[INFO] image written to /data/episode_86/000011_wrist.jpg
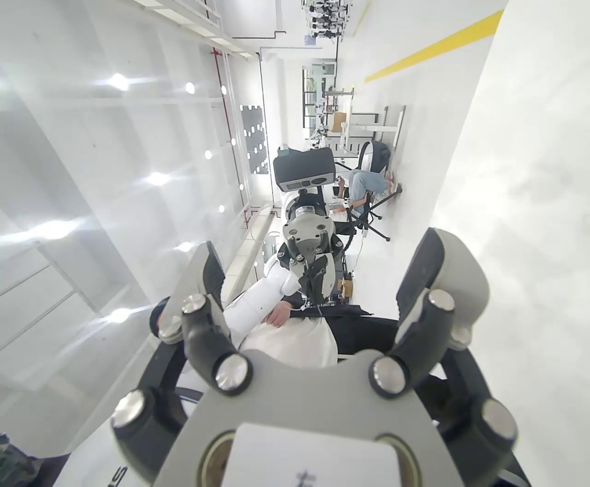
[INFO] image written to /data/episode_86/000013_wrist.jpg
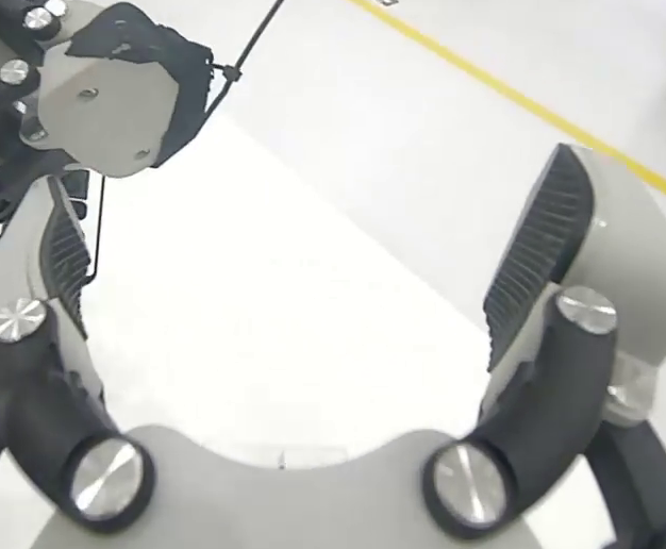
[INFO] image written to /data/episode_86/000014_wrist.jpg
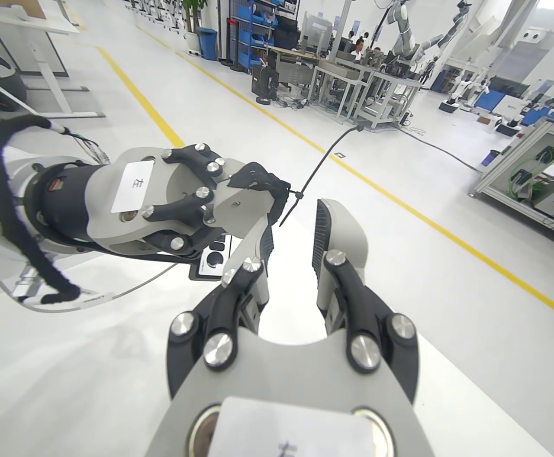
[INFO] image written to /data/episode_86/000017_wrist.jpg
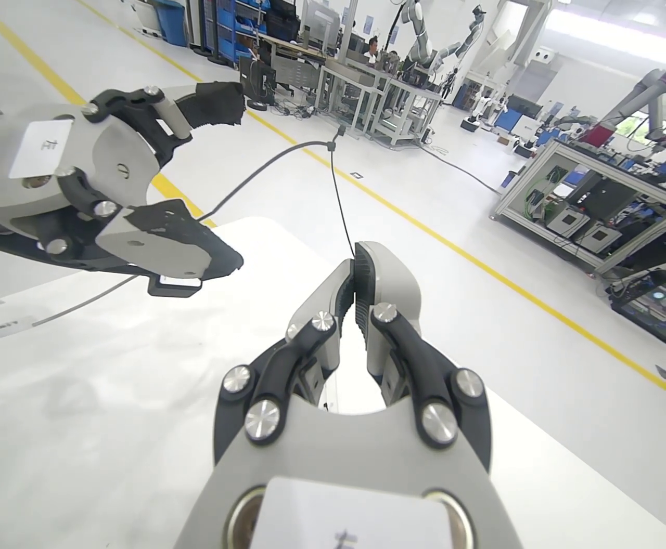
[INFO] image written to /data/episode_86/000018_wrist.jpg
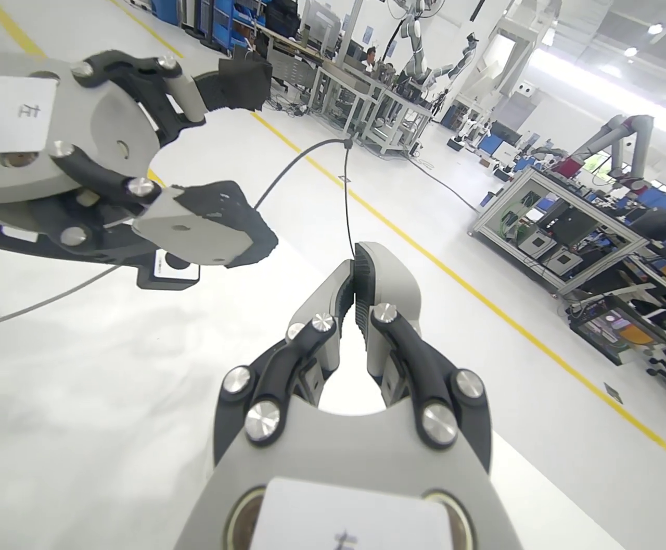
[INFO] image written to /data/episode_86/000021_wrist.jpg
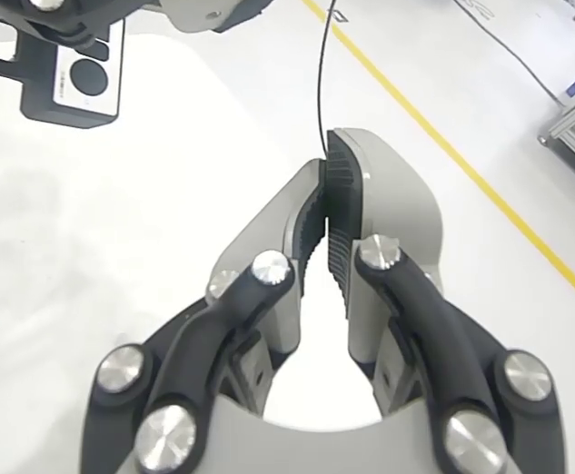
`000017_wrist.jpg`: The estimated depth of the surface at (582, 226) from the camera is 2.5 metres.
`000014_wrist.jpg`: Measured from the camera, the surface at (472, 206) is 2.3 metres away.
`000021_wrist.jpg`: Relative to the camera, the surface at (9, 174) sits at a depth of 0.3 metres.
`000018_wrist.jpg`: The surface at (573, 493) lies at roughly 1.2 metres from the camera.
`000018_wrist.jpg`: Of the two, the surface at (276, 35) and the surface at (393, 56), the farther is the surface at (393, 56).
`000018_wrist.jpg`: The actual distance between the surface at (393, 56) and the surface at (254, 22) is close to 2.0 metres.
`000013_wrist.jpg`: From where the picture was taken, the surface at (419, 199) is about 1.6 metres away.
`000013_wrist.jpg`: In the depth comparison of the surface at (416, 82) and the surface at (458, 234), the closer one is the surface at (458, 234).
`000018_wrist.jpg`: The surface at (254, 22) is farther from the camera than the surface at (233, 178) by 1.4 metres.
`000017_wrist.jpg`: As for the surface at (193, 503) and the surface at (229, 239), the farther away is the surface at (229, 239).
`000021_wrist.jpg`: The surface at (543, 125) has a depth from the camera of 2.9 metres.
